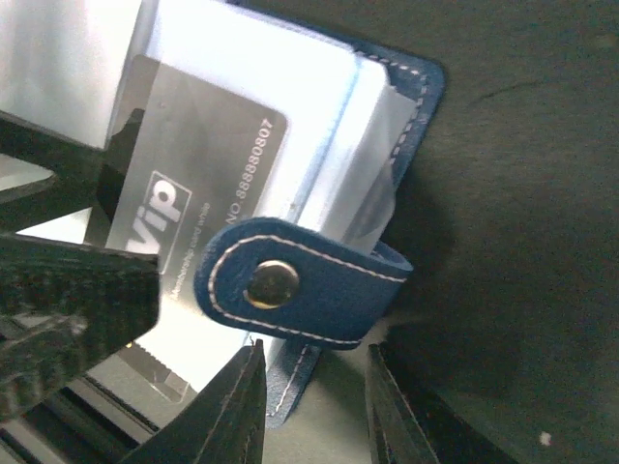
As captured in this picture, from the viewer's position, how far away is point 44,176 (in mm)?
110

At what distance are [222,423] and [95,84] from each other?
0.342 feet

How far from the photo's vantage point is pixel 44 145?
10.3 centimetres

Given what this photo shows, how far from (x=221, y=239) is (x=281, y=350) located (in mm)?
53

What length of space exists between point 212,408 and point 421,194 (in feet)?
0.205

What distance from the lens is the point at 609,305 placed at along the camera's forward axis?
0.249 ft

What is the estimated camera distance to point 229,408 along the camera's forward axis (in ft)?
0.212

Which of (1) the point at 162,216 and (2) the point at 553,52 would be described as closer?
(2) the point at 553,52

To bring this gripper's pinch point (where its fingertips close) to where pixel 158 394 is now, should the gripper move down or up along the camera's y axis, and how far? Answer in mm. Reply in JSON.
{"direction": "down", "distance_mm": 22}

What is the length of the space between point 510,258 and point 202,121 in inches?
3.11

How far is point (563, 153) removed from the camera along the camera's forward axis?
76 millimetres

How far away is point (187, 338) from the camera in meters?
0.103

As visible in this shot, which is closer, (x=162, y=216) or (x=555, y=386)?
(x=555, y=386)

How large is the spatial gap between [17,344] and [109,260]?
20 mm

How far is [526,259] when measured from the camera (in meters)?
0.081

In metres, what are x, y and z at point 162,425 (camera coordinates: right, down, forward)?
(-0.050, 0.067, 0.130)

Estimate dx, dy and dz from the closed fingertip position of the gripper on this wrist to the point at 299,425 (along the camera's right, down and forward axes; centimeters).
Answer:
(-0.5, 2.2, 1.2)

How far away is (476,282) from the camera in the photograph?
0.085 metres

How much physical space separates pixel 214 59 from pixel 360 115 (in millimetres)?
39

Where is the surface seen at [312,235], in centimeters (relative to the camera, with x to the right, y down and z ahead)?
(0.1, 0.0, 6.8)

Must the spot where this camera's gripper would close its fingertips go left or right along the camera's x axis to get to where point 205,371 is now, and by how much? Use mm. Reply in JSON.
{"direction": "left", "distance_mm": 29}

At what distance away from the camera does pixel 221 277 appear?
6.4 centimetres

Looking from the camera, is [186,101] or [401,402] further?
[186,101]

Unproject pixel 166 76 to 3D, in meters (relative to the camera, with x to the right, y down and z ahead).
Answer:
(-0.036, -0.041, 0.098)

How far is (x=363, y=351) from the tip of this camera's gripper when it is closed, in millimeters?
13
